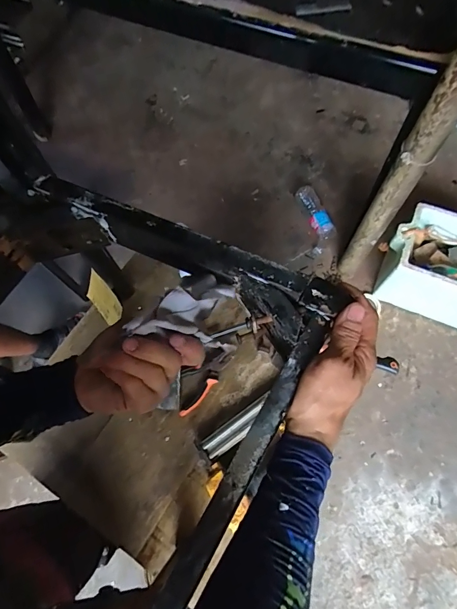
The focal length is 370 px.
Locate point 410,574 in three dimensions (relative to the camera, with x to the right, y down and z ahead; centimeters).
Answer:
(55.7, 82.4, 112.2)

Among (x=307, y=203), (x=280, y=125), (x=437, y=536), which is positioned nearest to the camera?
(x=437, y=536)

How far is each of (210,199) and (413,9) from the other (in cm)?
91.7

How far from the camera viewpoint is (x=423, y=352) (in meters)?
1.290

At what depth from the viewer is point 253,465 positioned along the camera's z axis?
31.0cm

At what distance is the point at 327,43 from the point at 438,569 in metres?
1.468

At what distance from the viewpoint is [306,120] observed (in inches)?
63.56

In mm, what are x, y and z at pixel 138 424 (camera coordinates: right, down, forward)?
(-177, 238, 726)

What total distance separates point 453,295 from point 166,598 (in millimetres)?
1116

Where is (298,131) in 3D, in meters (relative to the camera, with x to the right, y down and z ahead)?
(0.304, -0.752, 1.599)

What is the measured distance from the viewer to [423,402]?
1251 mm

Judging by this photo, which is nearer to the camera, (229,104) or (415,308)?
(415,308)

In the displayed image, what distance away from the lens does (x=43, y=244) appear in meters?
0.434

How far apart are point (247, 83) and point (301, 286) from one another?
64.10 inches

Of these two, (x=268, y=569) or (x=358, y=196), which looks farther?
(x=358, y=196)

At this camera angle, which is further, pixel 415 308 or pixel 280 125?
pixel 280 125

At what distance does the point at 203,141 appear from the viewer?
1683 millimetres

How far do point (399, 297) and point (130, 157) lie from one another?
3.869 feet

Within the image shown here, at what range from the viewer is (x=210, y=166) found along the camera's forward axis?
154.9cm

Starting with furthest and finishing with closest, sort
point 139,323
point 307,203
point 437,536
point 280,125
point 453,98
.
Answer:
1. point 280,125
2. point 307,203
3. point 437,536
4. point 453,98
5. point 139,323

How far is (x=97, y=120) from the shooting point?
1.656 m

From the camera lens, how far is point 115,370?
323 millimetres

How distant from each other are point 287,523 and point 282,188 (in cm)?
147.7
